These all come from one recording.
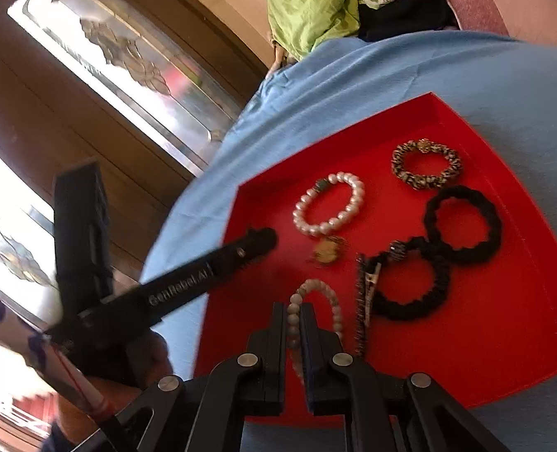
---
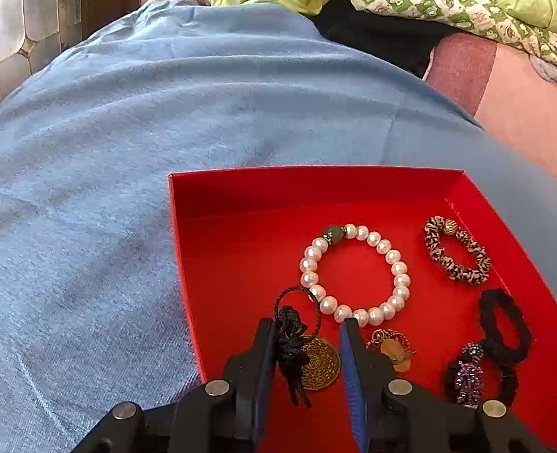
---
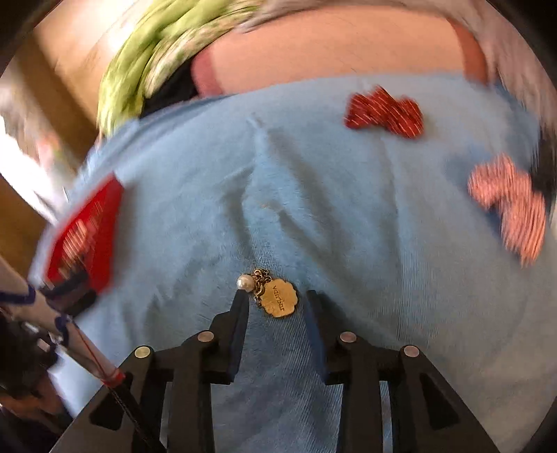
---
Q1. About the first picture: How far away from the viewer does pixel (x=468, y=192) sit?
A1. Roughly 5.2in

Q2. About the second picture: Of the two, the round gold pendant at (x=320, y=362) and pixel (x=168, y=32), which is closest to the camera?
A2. The round gold pendant at (x=320, y=362)

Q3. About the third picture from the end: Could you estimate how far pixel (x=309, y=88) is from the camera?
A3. Roughly 16.6in

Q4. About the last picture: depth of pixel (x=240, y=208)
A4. Roughly 7.5in

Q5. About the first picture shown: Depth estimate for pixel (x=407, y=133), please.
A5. Roughly 8.4in

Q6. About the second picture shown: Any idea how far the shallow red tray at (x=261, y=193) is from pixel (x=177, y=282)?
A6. Roughly 2.8in

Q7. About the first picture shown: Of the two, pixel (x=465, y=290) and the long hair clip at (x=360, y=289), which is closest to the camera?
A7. Pixel (x=465, y=290)

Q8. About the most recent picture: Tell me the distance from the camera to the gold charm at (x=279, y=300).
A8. Roughly 5.2in

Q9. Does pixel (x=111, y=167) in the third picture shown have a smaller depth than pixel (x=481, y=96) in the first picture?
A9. No

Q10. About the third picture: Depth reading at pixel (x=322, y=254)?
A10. Roughly 5.5in

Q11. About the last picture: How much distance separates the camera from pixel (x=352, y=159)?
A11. Roughly 7.2in

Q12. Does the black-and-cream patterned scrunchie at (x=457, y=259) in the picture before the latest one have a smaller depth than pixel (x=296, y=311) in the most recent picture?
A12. No

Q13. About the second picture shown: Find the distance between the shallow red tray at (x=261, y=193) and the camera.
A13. Roughly 7.3in

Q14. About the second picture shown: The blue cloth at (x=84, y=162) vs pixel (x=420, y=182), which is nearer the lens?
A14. The blue cloth at (x=84, y=162)

